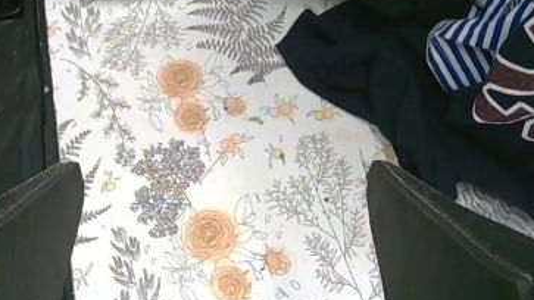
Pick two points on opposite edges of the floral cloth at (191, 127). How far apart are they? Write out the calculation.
True span ≈ 24.2 cm
Edges: (61, 140), (342, 113)
Span in the image = sqrt((342 - 61)^2 + (140 - 113)^2) = 282 px
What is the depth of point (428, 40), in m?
0.453
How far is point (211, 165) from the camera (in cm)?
47.8
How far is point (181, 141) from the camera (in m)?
0.489
